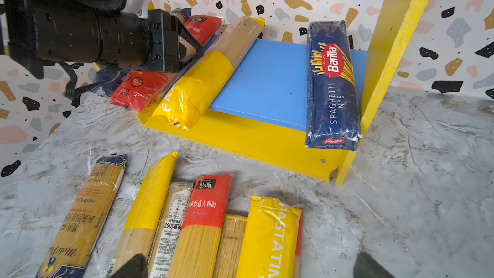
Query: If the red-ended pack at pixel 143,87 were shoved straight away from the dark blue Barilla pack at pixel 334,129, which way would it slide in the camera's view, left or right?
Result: left
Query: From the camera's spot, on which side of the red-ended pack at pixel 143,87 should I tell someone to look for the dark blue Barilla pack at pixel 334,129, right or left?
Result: right
